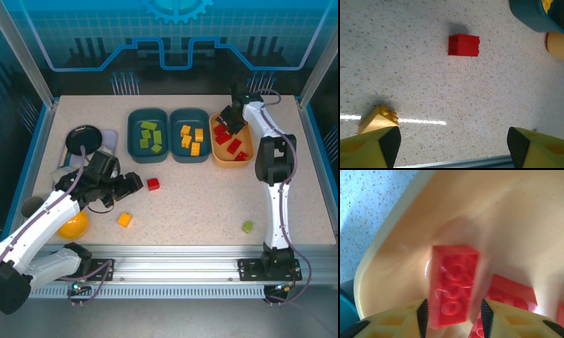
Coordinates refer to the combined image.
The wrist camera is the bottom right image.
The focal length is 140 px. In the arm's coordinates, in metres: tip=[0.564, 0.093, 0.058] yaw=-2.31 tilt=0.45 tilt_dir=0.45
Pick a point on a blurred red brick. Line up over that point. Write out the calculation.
Blurred red brick: pixel (452, 289)
Where the gripper would land: (461, 296)
Gap right in the picture ≈ -0.006 m
Gap up in the picture ≈ 0.007 m
Picture right, in the arm's axes = (cos(yaw), sin(yaw)) = (cos(-2.31), sin(-2.31)) = (-0.674, -0.739)
Picture up, in the arm's axes = (-sin(yaw), cos(yaw)) = (0.739, -0.674)
Move = gap right * picture right + gap up * picture up = -0.006 * (-0.674, -0.739) + 0.007 * (0.739, -0.674) = (0.009, 0.000) m
Goal = tip + move = (0.564, 0.093) + (0.009, 0.000) = (0.573, 0.093) m
Length of the move = sqrt(0.009^2 + 0.000^2) = 0.009 m
Already lined up (within 0.02 m)? 0.009 < 0.02, so yes
